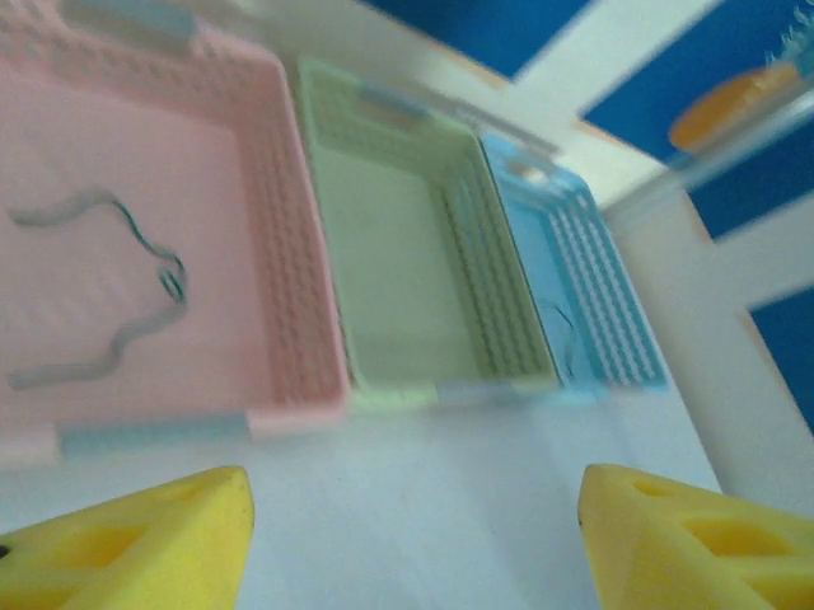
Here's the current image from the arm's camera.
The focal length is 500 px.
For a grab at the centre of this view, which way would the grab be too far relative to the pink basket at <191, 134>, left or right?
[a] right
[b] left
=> [a] right
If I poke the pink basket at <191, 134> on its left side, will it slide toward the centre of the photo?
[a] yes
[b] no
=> [a] yes
